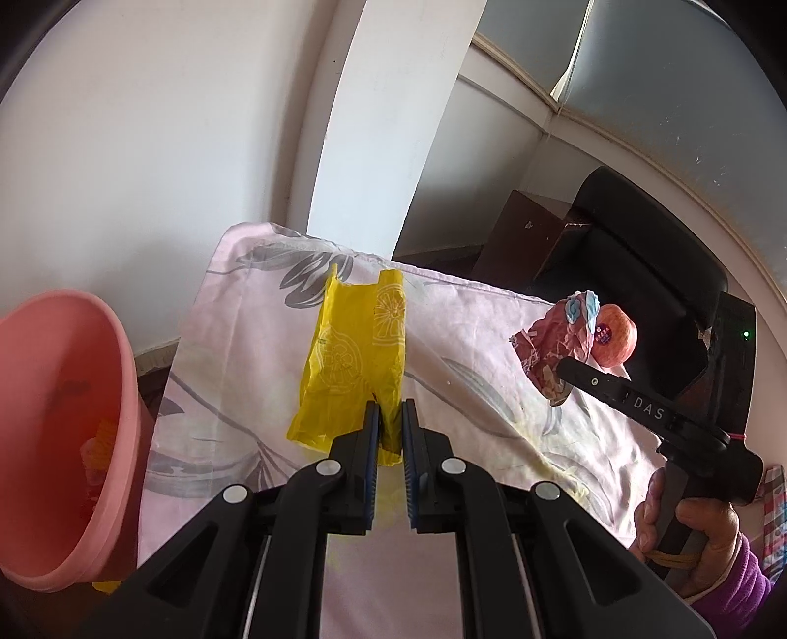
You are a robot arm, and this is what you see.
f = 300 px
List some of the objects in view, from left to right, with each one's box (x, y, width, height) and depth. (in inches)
1. brown wooden box: [471, 190, 120, 101]; 28.2 in
2. red apple: [591, 304, 46, 64]; 11.8 in

